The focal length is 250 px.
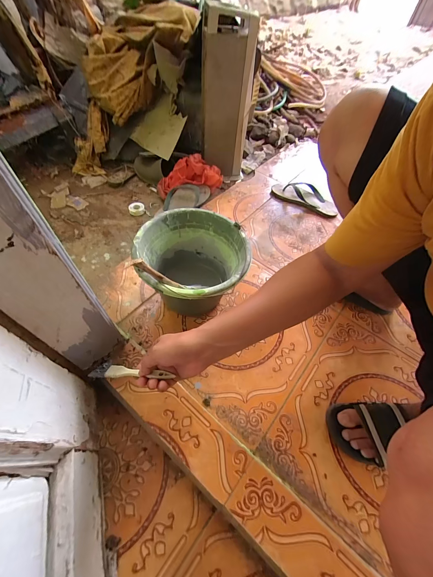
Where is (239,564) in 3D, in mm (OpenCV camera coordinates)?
(37, 446, 401)

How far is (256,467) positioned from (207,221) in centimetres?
51.1

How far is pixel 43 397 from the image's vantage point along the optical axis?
33.0 centimetres

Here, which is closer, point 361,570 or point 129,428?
point 361,570

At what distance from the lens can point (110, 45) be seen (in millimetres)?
900

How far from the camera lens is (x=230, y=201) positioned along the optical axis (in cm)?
87.9

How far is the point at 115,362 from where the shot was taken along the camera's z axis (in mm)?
510

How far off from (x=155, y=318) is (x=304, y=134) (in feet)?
3.82

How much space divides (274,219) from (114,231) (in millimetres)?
526

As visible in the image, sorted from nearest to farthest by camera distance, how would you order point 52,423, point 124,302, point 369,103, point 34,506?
point 34,506 → point 52,423 → point 369,103 → point 124,302

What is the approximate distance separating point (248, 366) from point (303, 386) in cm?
12.6

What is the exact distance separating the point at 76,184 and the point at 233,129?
0.60 m

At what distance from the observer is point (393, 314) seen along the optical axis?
648 millimetres

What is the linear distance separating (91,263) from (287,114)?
1.23 metres

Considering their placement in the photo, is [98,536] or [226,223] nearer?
[98,536]

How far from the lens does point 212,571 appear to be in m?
0.40

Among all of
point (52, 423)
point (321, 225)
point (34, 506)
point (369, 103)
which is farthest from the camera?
point (321, 225)

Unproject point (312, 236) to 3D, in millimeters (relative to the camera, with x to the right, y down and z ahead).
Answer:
(312, -167, 803)

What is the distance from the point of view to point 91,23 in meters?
1.16

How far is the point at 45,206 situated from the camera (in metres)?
0.83

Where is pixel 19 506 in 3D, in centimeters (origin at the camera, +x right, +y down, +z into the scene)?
(-20.5, 22.7, 25.8)

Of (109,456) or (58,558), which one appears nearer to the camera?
(58,558)

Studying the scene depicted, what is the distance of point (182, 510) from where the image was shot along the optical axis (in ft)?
1.43
